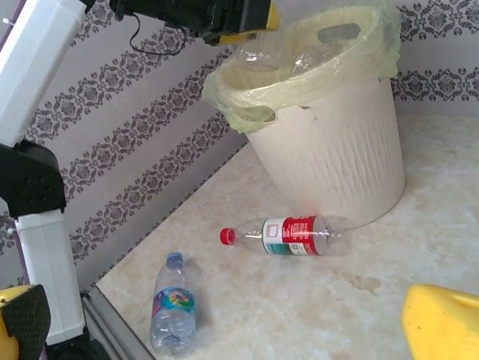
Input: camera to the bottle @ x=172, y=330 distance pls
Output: About 0.538 m
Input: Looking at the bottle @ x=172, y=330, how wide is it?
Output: About 0.064 m
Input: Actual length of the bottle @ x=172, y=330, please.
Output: About 0.186 m
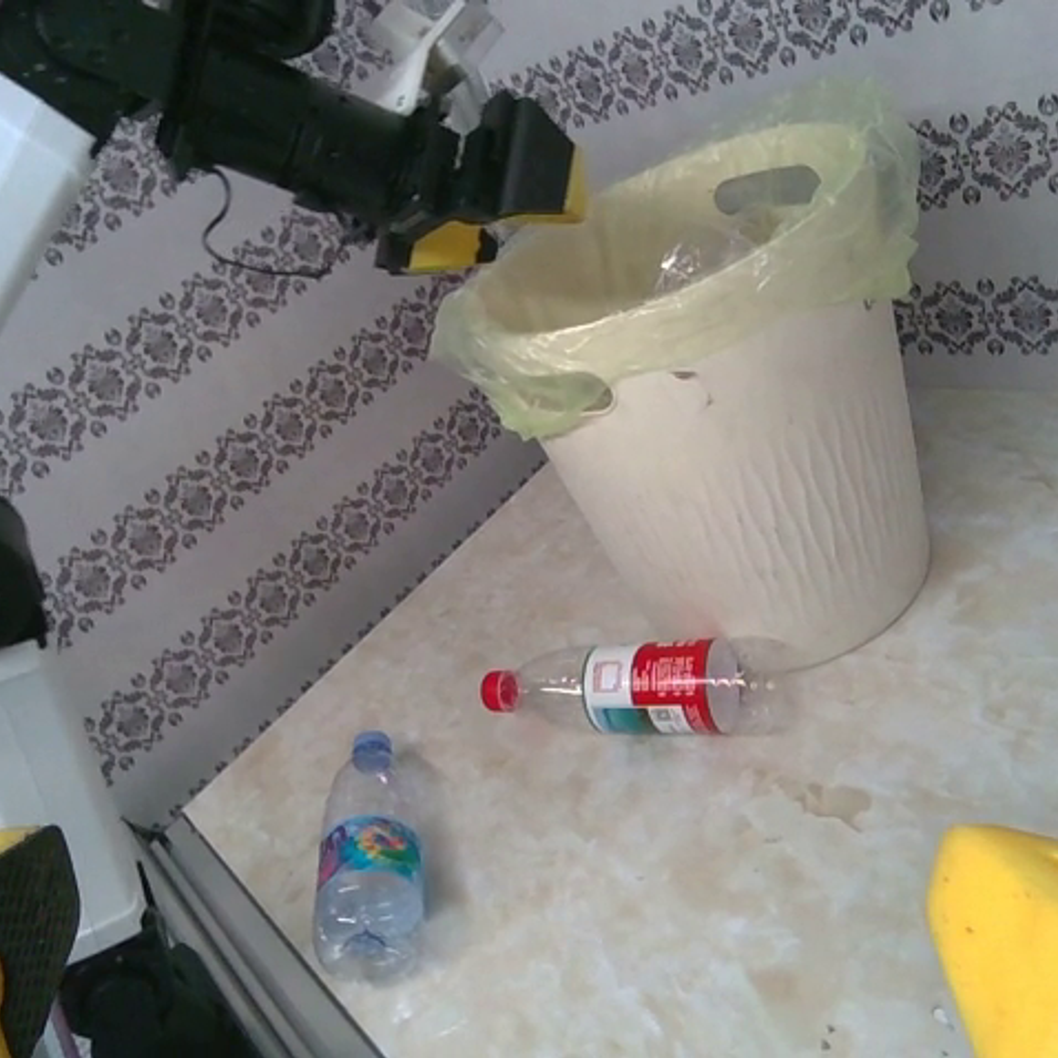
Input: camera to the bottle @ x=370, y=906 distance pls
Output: About 0.539 m
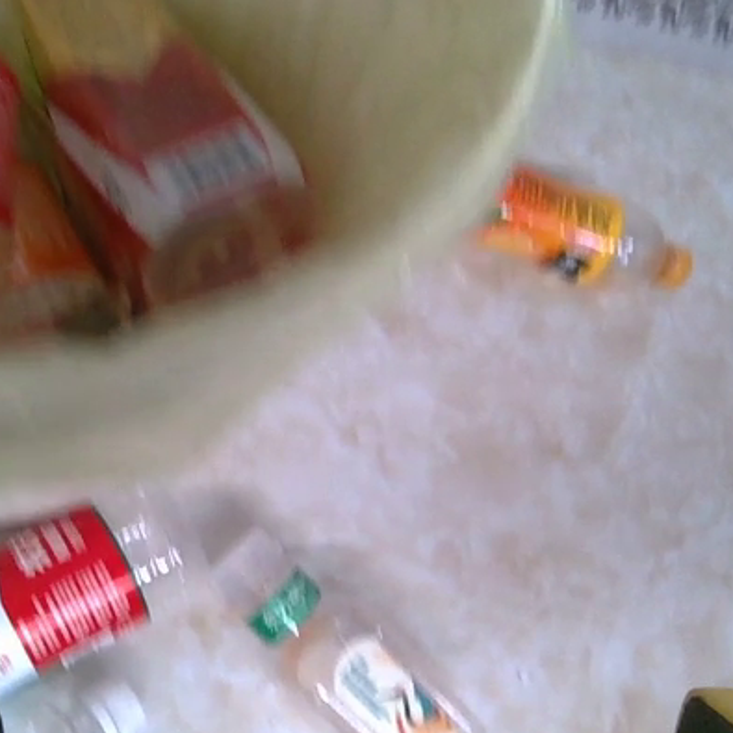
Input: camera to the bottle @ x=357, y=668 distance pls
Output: About 0.357 m
